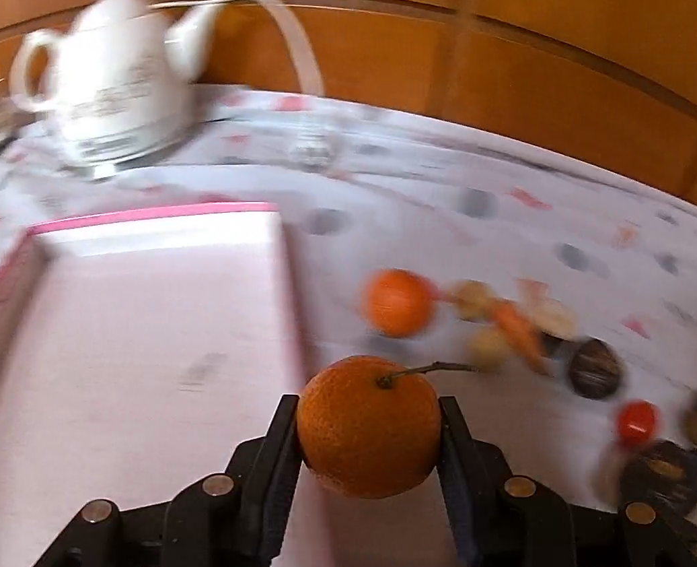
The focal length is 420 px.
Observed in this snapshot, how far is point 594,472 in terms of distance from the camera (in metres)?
0.177

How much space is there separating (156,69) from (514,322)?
0.361 m

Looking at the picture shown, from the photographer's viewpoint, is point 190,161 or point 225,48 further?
point 225,48

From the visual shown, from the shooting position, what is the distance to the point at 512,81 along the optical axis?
0.412 meters

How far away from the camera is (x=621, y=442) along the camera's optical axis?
0.190 meters

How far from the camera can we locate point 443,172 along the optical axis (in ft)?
1.283

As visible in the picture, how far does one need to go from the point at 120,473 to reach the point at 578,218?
394 mm

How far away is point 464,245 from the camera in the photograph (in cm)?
31.1

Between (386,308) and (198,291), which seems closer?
(386,308)

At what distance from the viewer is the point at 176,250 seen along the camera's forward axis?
0.263 metres

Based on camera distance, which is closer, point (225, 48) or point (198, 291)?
point (198, 291)

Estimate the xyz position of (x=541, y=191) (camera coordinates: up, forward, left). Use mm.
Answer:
(100, 401, -206)

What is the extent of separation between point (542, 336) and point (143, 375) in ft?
0.746

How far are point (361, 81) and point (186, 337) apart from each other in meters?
0.361

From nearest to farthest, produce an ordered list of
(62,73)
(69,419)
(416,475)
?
1. (416,475)
2. (69,419)
3. (62,73)

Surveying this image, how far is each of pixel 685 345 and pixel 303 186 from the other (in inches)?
13.81

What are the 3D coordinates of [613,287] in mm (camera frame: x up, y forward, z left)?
(-2, 307, -231)

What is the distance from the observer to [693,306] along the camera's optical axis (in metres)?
0.307

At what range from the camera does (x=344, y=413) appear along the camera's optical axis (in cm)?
9.3

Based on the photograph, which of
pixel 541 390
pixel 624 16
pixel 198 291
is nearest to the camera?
pixel 541 390

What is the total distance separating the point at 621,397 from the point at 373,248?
0.197 metres

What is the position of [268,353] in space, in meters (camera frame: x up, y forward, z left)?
(-0.036, 0.210, 0.041)

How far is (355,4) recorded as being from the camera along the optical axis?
0.381 metres
